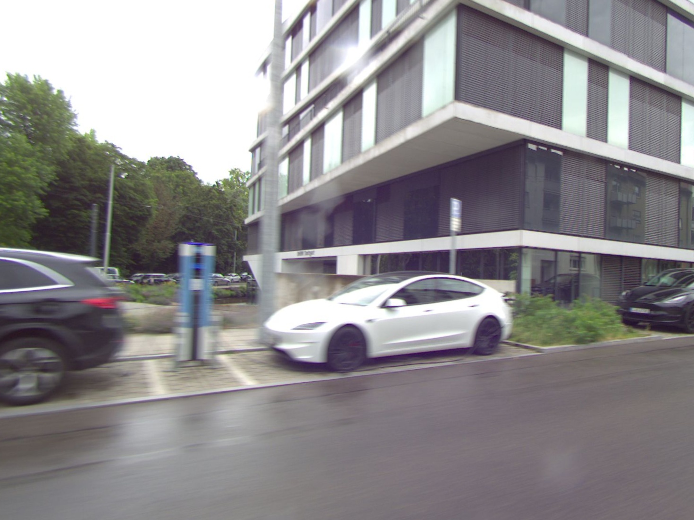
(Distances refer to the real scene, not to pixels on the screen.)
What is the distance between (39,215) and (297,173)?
30.8 meters

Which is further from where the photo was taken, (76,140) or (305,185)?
(76,140)

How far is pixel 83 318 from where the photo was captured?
5547mm

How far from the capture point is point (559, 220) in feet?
54.8

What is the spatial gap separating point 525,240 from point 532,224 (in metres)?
0.85

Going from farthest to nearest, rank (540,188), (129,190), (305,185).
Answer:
(129,190)
(305,185)
(540,188)

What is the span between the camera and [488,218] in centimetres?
1695

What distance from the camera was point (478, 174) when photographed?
1747 centimetres

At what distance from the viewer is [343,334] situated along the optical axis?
6978 mm

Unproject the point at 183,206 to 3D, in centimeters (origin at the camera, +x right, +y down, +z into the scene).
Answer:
(-2150, -678, 6335)

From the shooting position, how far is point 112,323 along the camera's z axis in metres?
5.68

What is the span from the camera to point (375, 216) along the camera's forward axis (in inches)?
969

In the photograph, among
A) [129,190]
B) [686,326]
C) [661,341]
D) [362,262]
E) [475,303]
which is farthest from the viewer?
[129,190]

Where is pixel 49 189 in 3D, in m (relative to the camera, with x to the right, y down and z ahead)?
(-30.62, -7.03, 50.68)

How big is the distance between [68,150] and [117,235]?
9547mm

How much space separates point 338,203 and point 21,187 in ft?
93.4

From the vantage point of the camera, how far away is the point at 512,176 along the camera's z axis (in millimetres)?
16004

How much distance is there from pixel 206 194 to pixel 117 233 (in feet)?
58.8

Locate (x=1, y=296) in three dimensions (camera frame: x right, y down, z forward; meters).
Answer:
(-3.59, 0.37, 5.13)

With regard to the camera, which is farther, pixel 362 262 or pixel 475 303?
pixel 362 262

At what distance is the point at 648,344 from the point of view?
872cm

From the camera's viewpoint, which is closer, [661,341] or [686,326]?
[661,341]

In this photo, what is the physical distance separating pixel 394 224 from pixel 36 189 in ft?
132
